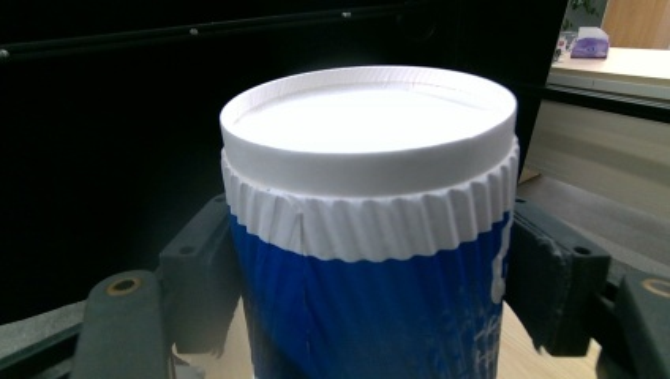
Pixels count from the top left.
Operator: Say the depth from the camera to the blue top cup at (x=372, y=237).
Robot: 5.6 centimeters
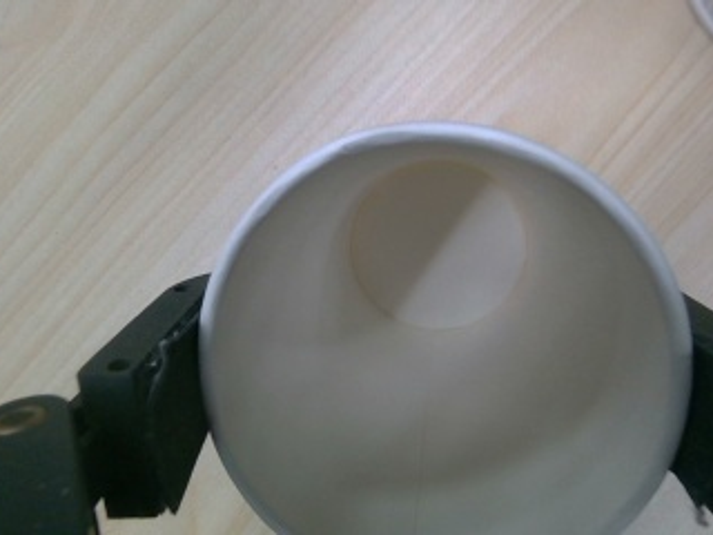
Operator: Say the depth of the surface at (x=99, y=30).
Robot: 18.4 centimeters
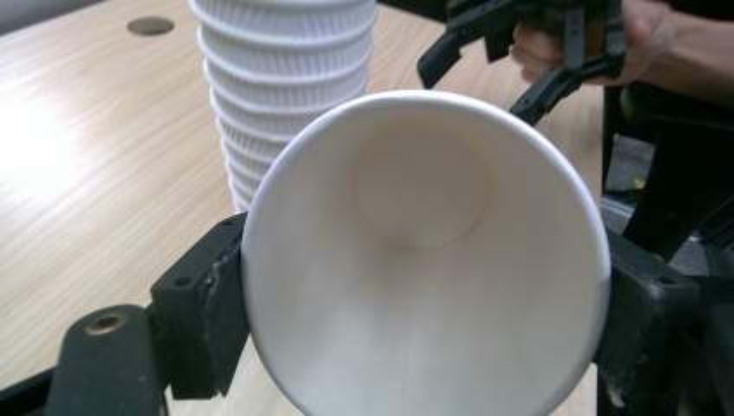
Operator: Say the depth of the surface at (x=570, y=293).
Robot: 7.5 centimeters
